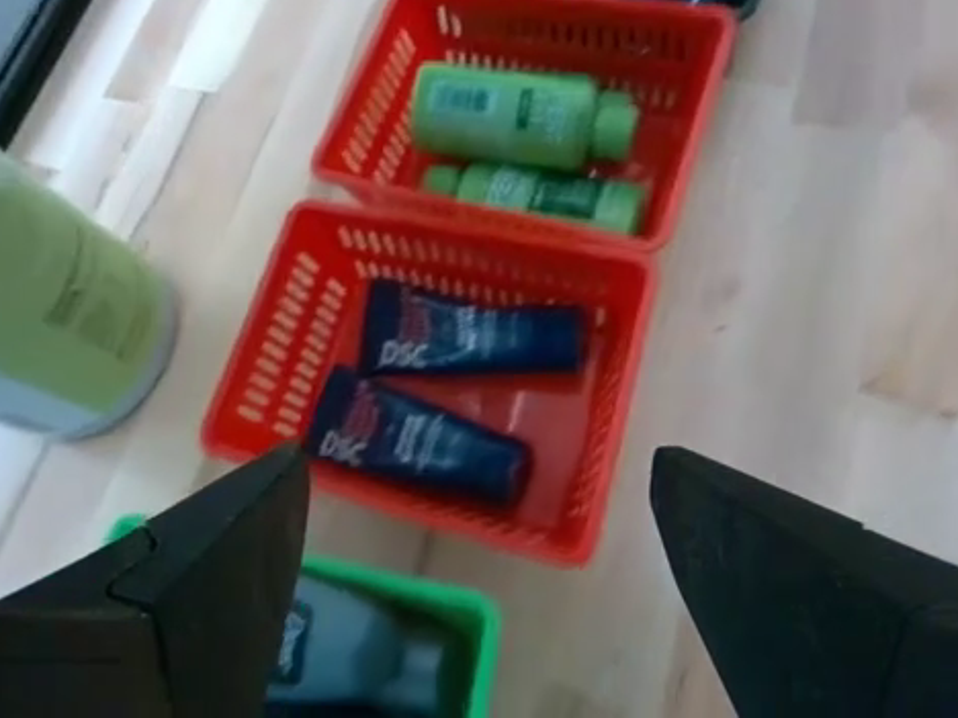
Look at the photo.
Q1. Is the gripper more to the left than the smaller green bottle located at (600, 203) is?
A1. Yes.

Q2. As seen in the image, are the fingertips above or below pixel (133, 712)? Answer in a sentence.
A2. The fingertips appear above pixel (133, 712) in the image.

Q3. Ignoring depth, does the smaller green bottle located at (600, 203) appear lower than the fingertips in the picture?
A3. No.

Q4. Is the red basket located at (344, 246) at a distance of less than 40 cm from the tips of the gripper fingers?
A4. Yes.

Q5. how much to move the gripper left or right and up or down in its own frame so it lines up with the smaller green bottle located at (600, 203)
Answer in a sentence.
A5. The alignment correction needed for the smaller green bottle located at (600, 203) in the gripper's frame is 0.065 m to the right and 0.021 m up.

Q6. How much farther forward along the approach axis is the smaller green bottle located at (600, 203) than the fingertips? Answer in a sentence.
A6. The gripper's remaining advance to be level with the smaller green bottle located at (600, 203) is 0.188 m.

